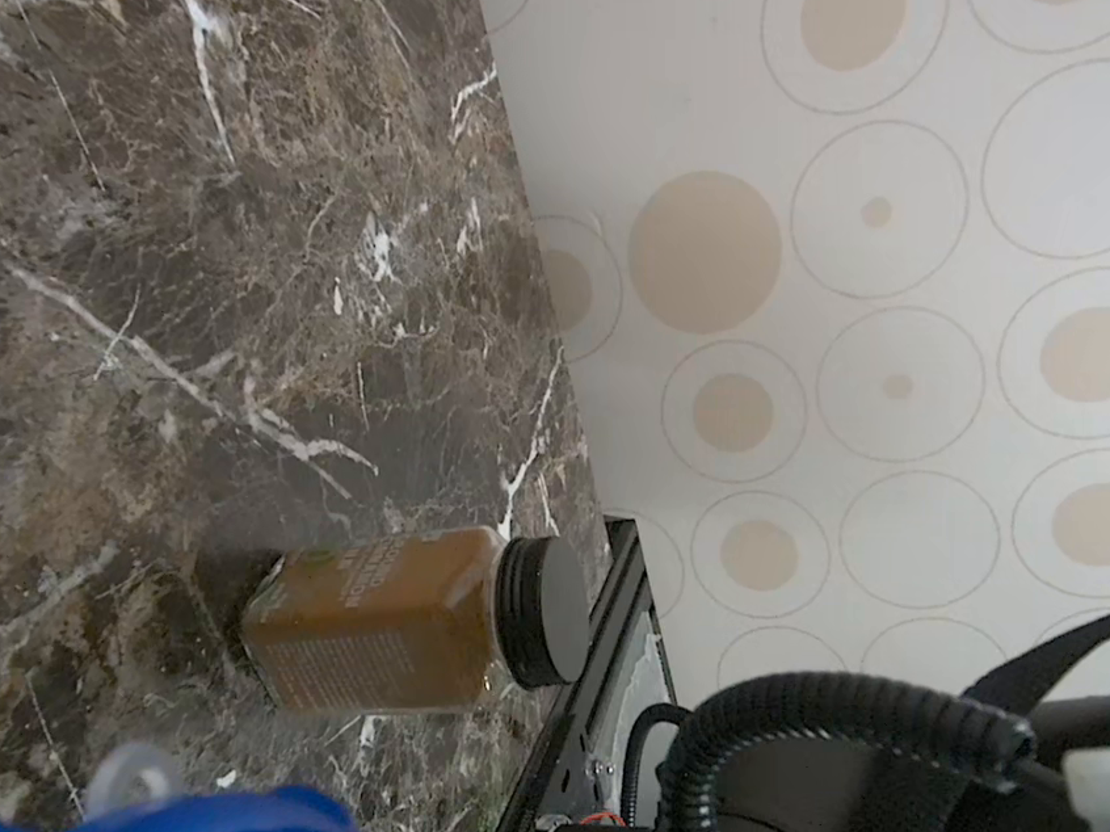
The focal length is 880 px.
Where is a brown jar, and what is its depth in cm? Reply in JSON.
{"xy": [403, 624], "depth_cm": 26.3}
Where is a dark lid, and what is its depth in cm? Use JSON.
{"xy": [543, 606], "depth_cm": 25.1}
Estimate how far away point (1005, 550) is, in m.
0.625
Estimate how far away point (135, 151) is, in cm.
27.2
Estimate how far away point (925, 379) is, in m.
0.599
